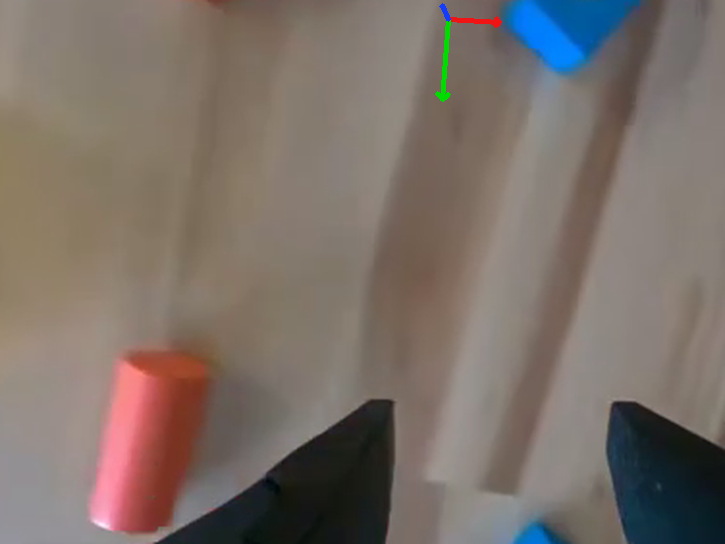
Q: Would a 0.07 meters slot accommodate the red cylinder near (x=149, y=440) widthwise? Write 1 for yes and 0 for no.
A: 1
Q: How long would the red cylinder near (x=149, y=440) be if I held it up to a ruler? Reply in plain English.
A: About 0.065 meters.
